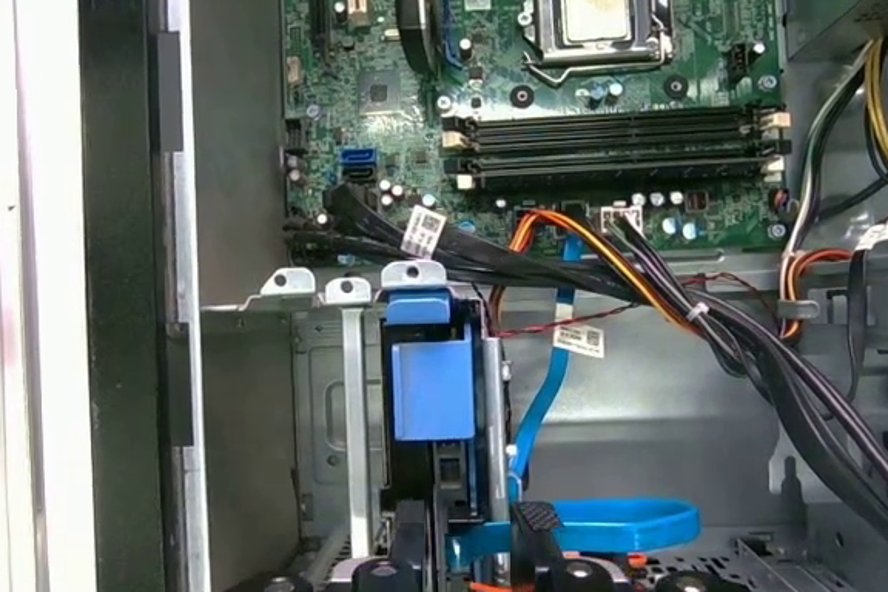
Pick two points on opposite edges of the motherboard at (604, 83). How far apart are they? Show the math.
Actual span ≈ 24.4 cm
Edge pixels: (287, 83), (780, 83)
Apparent span = 780 − 287 = 493 px
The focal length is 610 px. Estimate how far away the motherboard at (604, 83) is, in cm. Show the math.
Distance = focal length × actual span / apparent span = 610 × 24.4 / 493 = 30.2 cm
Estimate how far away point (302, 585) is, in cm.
10.6
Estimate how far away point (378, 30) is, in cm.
31.1
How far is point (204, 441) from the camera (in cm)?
16.0
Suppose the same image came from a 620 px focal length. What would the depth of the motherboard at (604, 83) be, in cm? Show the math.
Distance = focal length × actual span / apparent span = 620 × 24.4 / 493 = 30.7 cm
